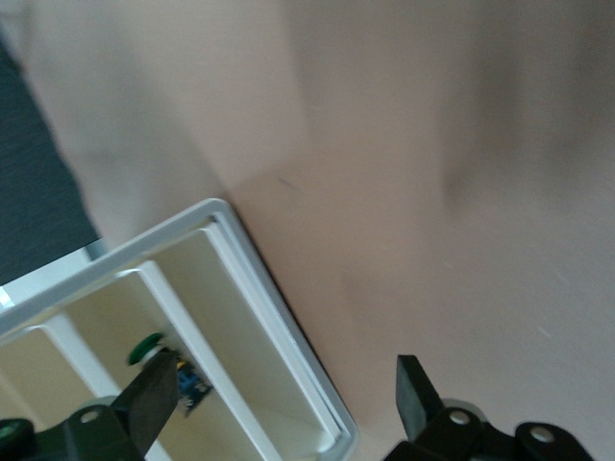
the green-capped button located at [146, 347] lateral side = left
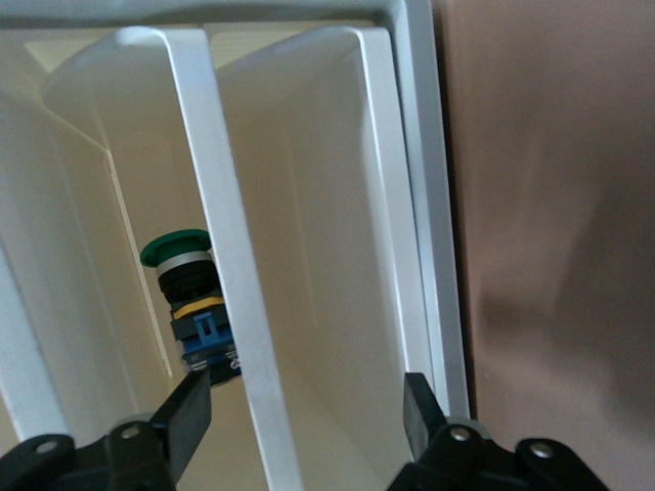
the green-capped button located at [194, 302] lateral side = left
